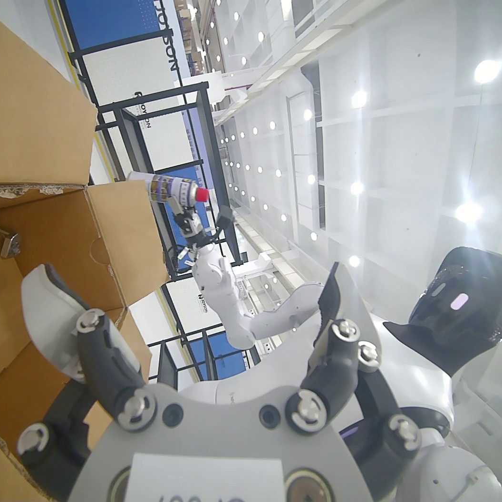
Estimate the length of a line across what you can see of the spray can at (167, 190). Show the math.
Real size ≈ 7.2 cm
Edges: (165, 202), (170, 176)
Size in the image = √((170 - 165)² + (202 - 176)²) = 26 px
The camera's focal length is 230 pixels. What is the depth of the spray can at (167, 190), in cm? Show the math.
Distance = focal length · real size / size in the image = 230 · 7.2 / 26 = 63.7 cm
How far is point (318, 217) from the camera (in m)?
6.611
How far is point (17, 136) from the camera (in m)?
0.194
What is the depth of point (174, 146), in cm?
275.7
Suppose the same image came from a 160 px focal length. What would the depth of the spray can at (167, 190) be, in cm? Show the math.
Distance = focal length · real size / size in the image = 160 · 7.2 / 26 = 44.3 cm
